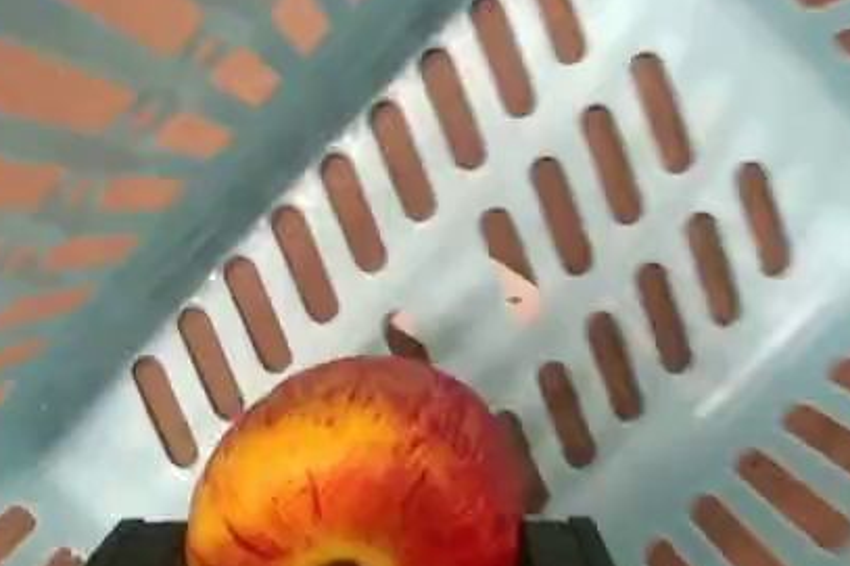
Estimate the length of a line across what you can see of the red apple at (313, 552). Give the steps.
Real size ≈ 5.2 cm
Edges: (186, 552), (518, 552)
Apparent size = 518 − 186 = 332 px
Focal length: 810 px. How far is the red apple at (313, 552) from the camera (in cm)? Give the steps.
Depth = focal length × real size ÷ apparent size = 810 × 5.2 ÷ 332 = 12.7 cm
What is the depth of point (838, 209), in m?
0.252
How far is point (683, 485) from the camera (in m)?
0.252
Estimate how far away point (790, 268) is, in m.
0.255
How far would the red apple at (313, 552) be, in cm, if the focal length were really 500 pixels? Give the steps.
Depth = focal length × real size ÷ apparent size = 500 × 5.2 ÷ 332 = 7.8 cm
